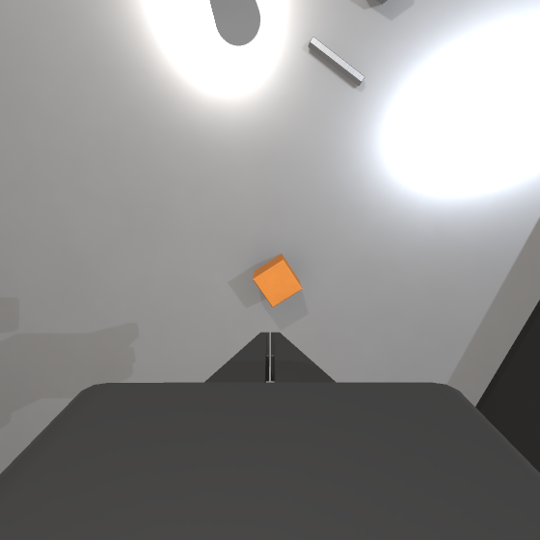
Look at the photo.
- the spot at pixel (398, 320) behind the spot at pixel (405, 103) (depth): 2.2 inches
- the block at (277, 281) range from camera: 10.9 inches
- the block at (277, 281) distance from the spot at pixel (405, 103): 8.5 inches
